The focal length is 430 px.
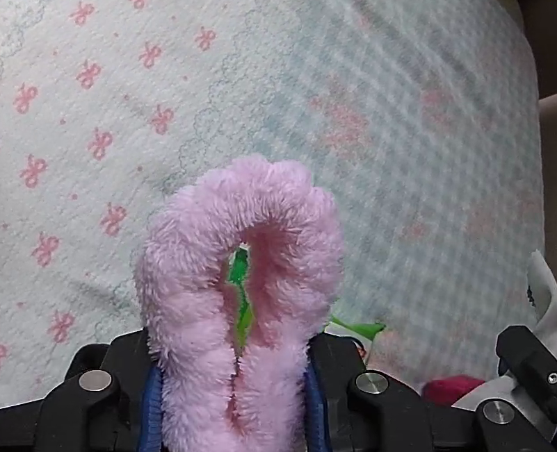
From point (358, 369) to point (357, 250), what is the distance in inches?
7.59

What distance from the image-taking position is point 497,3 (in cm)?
46.2

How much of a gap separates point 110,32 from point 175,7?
0.149 feet

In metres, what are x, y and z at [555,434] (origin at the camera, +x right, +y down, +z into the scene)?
(0.131, 0.099, 0.152)

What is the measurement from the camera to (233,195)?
3.40 inches

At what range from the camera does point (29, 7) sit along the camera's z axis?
7.32 inches

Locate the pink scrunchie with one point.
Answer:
(238, 316)

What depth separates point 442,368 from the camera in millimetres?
314

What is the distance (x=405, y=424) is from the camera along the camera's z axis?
70 mm

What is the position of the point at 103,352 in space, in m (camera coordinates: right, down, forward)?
(-0.079, 0.060, 0.180)

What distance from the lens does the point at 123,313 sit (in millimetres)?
203

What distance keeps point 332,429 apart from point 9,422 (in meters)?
0.062

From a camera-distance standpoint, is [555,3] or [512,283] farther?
[555,3]

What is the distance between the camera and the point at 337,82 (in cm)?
28.8

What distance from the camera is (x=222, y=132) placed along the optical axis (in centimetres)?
23.9

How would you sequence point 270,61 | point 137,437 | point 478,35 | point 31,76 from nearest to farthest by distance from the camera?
point 137,437 → point 31,76 → point 270,61 → point 478,35

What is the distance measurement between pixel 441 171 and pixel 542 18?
1.590ft

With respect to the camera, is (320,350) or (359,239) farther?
(359,239)
